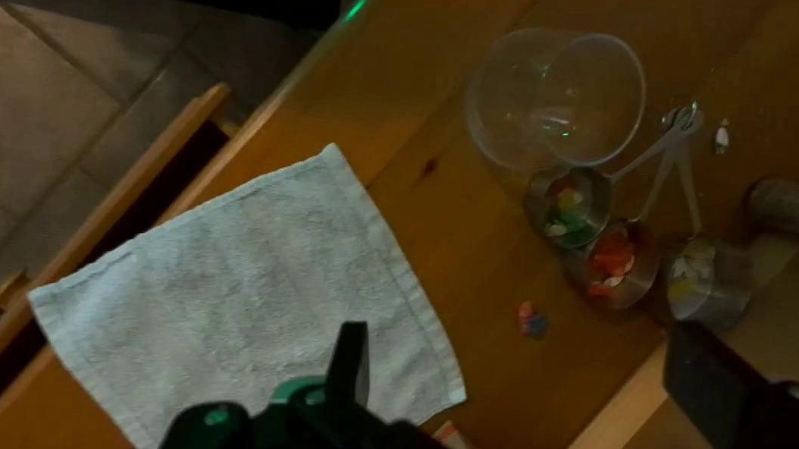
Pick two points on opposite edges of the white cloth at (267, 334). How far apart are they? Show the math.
True span ≈ 23.1 cm
Opposite edges: (108, 413), (408, 265)
Span in the image = √((408 - 108)² + (413 - 265)²) = 335 px
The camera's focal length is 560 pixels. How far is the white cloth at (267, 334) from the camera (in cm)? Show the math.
Distance = focal length × true span / span in the image = 560 × 23.1 / 335 = 38.6 cm
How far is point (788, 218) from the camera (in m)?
0.47
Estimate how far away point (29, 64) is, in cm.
108.0
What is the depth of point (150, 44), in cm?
113.0
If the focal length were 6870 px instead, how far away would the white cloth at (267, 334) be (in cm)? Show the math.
Distance = focal length × true span / span in the image = 6870 × 23.1 / 335 = 473.7 cm
